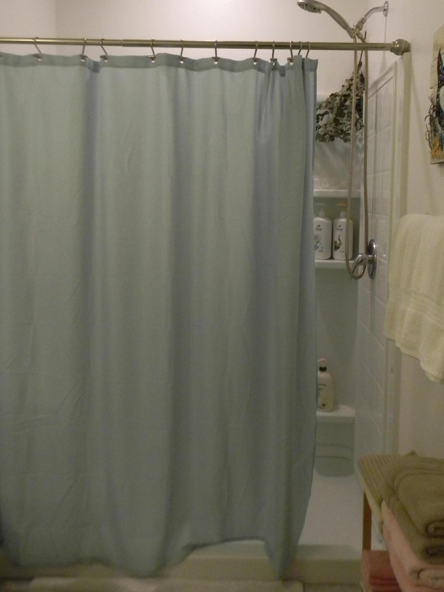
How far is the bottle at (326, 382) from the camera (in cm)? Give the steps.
Edges: (325, 359), (325, 412)
Real size ≈ 26.1 cm
Size in pixels = 412 − 359 = 53 px
Focal length ≈ 580 px
Depth = focal length × real size ÷ size in pixels = 580 × 26.1 ÷ 53 = 285.6 cm
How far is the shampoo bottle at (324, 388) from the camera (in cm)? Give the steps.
Edges: (325, 359), (325, 412)
Real size ≈ 26.3 cm
Size in pixels = 412 − 359 = 53 px
Depth = focal length × real size ÷ size in pixels = 580 × 26.3 ÷ 53 = 287.8 cm
